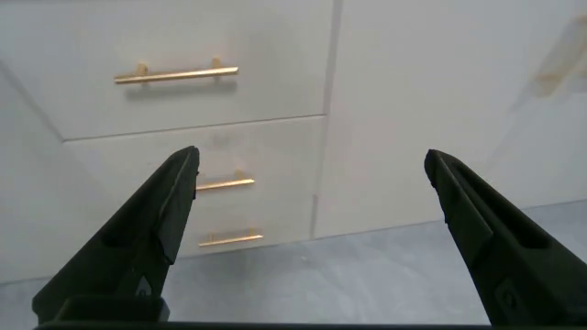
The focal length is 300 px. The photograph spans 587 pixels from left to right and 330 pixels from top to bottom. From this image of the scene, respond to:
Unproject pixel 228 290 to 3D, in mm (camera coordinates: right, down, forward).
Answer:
(-184, 369, 881)

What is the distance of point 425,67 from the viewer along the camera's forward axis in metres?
0.506

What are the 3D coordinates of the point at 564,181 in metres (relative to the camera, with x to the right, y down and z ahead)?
(0.912, 0.054, 0.992)

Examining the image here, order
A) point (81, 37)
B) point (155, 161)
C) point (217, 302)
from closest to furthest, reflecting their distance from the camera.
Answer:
point (81, 37), point (155, 161), point (217, 302)

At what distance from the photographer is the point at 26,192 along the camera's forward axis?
543 mm

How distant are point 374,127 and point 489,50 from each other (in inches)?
9.00

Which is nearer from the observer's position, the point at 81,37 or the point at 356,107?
the point at 81,37

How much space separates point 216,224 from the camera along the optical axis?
0.729 m

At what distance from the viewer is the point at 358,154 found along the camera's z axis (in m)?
0.643

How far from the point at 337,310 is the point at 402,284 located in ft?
0.689

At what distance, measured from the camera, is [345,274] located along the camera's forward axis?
90.7cm

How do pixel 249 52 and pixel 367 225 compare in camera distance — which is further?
pixel 367 225

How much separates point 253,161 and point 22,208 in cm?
45.1

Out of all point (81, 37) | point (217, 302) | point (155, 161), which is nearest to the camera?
point (81, 37)

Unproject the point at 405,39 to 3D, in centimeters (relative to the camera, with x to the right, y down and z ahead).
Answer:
(17.6, -19.2, 45.8)

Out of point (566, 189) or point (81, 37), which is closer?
point (81, 37)

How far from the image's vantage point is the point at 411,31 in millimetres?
449

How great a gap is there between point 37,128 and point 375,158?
60.9 centimetres

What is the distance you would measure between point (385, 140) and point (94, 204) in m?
0.607

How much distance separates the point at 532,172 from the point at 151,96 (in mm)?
1043

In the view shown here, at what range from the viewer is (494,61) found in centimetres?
52.8

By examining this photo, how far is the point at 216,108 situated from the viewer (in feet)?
1.586

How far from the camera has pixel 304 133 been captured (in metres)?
0.560
